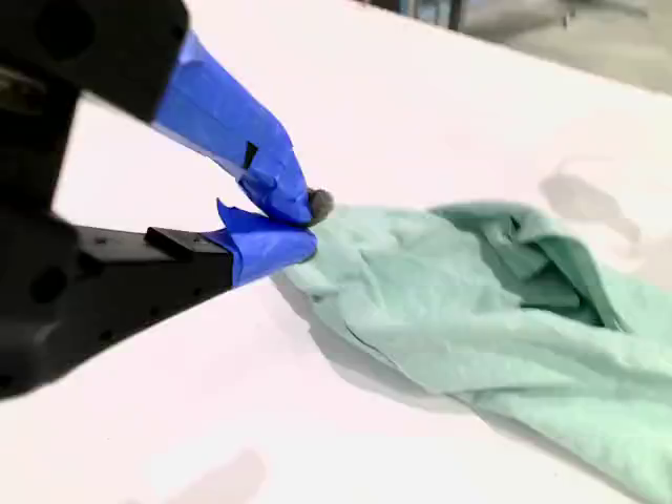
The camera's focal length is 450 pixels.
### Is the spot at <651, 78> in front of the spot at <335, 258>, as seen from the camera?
no

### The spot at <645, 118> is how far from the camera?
40.9 centimetres

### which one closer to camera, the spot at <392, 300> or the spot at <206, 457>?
the spot at <206, 457>

